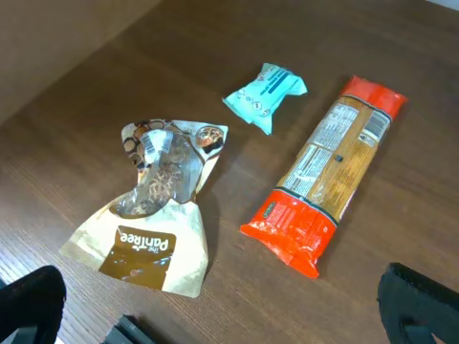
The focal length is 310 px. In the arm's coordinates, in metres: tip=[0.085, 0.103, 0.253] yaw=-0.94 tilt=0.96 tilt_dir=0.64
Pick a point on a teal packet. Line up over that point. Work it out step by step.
Teal packet: at (253, 101)
Where the gripper would land: (234, 326)
Gap right in the picture ~ 0.028 m
Gap up in the picture ~ 0.274 m
Picture right, in the arm's axes = (cos(yaw), sin(yaw)) = (cos(-0.94), sin(-0.94)) = (0.590, -0.808)
Picture up, in the arm's axes = (-sin(yaw), cos(yaw)) = (0.808, 0.590)
Move = gap right * picture right + gap up * picture up = 0.028 * (0.590, -0.808) + 0.274 * (0.808, 0.590) = (0.238, 0.139) m
Target = tip + move = (0.085, 0.103) + (0.238, 0.139) = (0.323, 0.242) m
Distance to move = sqrt(0.238**2 + 0.139**2) = 0.276 m
Lined up already (within 0.02 m)? 0.276 >= 0.02, so no
